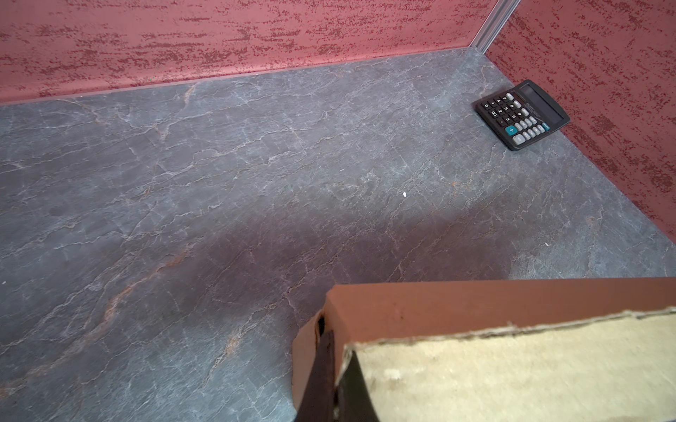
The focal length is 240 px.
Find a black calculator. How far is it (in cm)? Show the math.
Position in the image: (522, 113)
Opposite edges: (508, 89), (537, 140)
Apparent span = sqrt((537 - 508)^2 + (140 - 89)^2) = 59 px
Actual span ≈ 11.9 cm
Depth = focal length * actual span / apparent span = 240 * 11.9 / 59 = 48.4 cm
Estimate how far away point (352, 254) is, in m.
0.291
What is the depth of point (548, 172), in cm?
44.6
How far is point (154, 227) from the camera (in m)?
0.258
